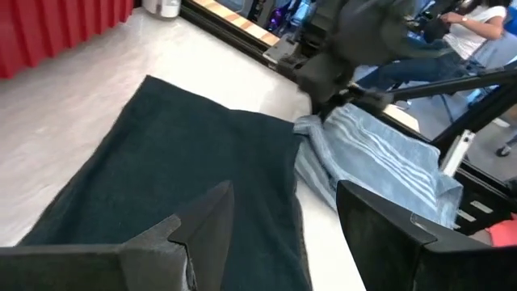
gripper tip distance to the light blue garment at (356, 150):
0.361 m
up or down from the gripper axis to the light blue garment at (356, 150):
down
